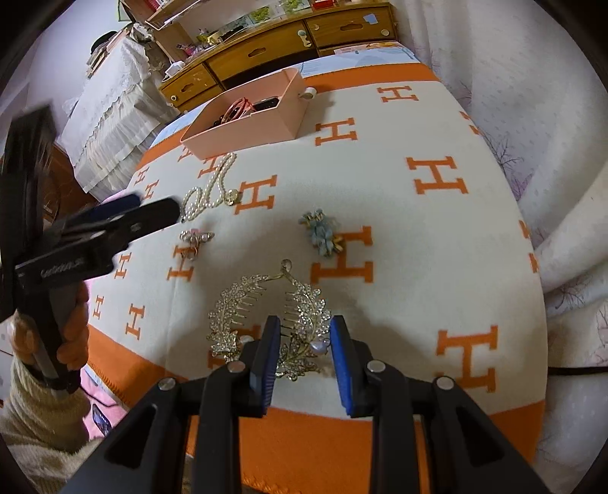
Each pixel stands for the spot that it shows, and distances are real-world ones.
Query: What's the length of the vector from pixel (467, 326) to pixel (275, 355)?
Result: 4.7 in.
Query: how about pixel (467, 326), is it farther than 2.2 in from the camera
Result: Yes.
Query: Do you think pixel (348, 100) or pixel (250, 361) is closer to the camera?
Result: Pixel (250, 361).
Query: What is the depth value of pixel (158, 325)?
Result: 8.4 in.
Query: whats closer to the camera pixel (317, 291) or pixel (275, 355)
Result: Pixel (275, 355).
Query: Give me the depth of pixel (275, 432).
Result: 5.3 in.
